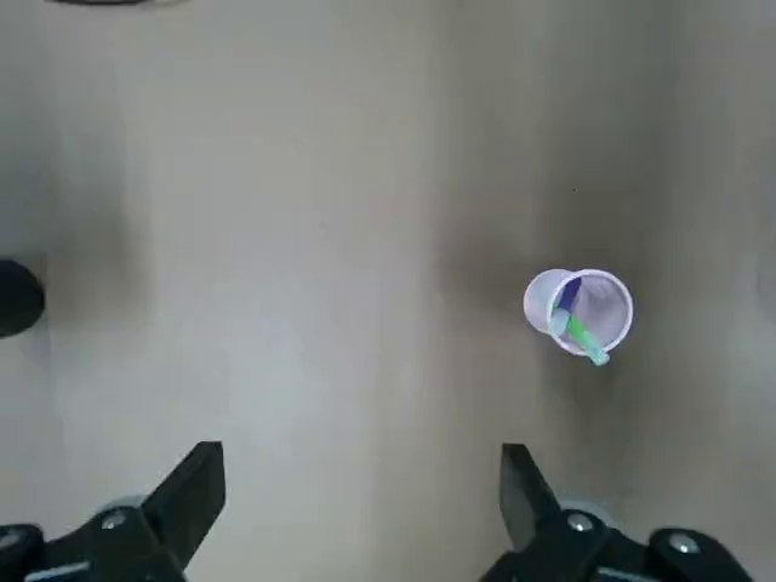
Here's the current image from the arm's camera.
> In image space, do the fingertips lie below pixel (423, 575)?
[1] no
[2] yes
[1] no
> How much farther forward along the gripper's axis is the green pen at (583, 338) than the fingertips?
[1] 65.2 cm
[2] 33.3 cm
[2] 33.3 cm
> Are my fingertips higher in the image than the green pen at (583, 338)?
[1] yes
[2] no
[2] no
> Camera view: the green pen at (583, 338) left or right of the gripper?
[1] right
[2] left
[1] right
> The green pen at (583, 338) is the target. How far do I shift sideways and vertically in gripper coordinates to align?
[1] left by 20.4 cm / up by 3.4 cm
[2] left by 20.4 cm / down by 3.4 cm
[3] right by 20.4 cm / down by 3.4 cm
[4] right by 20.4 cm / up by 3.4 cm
[3] right by 20.4 cm / down by 3.4 cm
